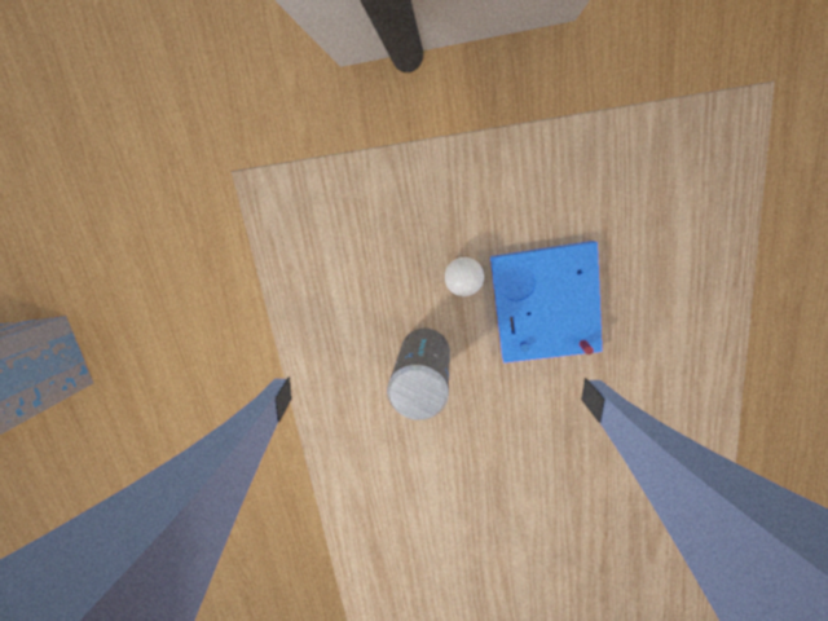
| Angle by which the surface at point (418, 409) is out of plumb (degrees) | 90 |
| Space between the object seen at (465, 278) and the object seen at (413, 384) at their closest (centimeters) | 6.1 |
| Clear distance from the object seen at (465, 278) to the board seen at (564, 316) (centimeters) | 1.2 |
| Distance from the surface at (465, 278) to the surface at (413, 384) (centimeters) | 13.4 |
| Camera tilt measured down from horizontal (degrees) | 72 |
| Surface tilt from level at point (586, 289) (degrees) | 0 |
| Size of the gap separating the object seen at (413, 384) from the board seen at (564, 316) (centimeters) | 6.6 |
